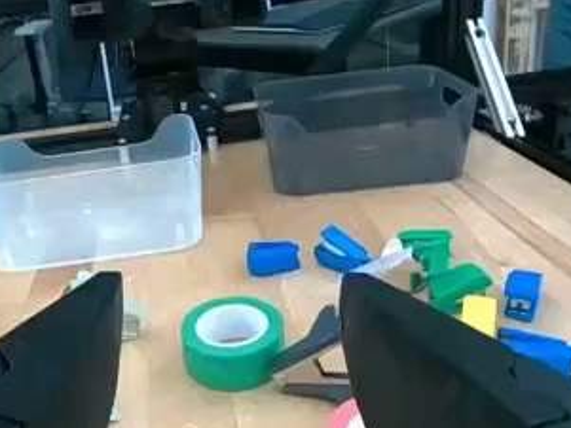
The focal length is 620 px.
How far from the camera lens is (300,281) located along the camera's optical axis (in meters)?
0.46

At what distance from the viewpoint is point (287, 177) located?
58.7cm

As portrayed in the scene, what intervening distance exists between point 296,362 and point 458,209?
0.861ft

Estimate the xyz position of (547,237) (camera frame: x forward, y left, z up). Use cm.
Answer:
(50.1, -19.1, -1.7)

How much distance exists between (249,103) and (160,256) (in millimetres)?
353

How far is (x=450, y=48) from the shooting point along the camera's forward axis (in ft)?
2.50

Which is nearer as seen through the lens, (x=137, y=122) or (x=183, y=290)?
(x=183, y=290)

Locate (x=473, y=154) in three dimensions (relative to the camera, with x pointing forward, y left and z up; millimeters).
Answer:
(669, -187, 62)

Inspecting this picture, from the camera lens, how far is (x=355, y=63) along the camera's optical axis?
2.533 ft

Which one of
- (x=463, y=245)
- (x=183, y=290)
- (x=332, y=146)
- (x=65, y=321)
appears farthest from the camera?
(x=332, y=146)

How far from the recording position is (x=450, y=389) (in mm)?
76

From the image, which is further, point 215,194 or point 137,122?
point 137,122

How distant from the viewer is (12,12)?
287.9 centimetres

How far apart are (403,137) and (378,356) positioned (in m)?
0.51

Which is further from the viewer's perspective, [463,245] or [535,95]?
[535,95]

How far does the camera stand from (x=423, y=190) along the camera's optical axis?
0.59 metres

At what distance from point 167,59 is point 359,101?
0.22 meters

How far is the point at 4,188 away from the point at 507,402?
445mm

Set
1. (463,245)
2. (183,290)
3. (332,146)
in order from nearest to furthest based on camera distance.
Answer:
(183,290) → (463,245) → (332,146)

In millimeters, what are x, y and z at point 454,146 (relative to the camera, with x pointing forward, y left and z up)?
(596, -150, 62)

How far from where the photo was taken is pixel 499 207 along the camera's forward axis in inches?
21.78

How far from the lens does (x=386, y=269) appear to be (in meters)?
0.40

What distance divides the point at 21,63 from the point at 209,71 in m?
2.62
